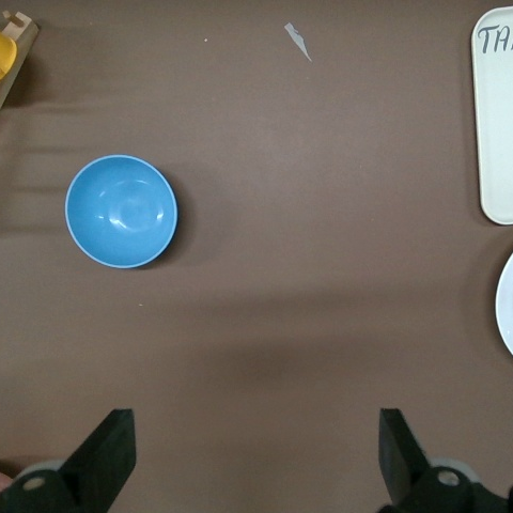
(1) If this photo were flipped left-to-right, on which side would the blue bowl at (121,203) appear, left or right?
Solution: right
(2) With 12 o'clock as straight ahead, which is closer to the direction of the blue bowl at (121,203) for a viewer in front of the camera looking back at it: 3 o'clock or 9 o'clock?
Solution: 3 o'clock
